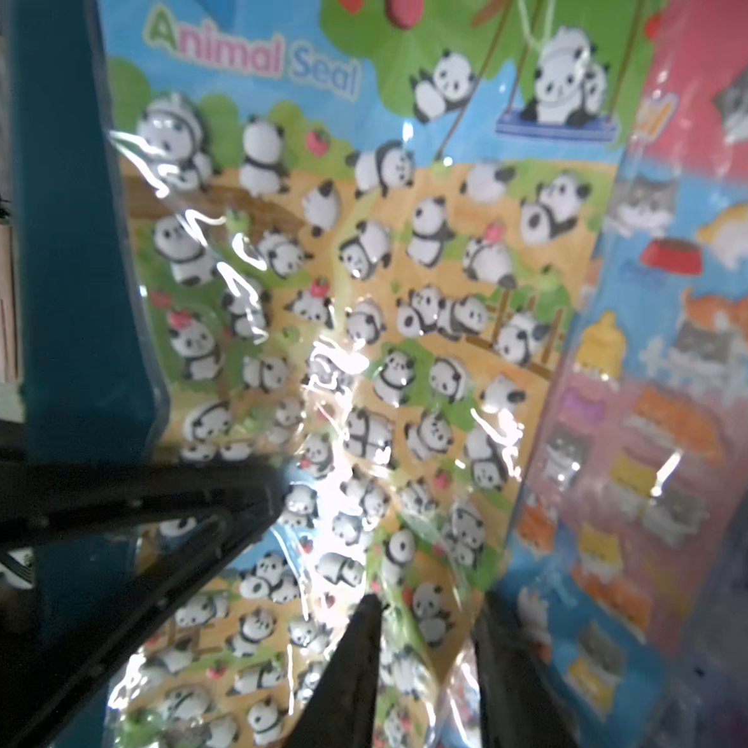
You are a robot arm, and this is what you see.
- the panda sticker sheet at pixel column 388, row 296 gripper-relative location (mm; count right and down and forward as positive): -9, -63, +20
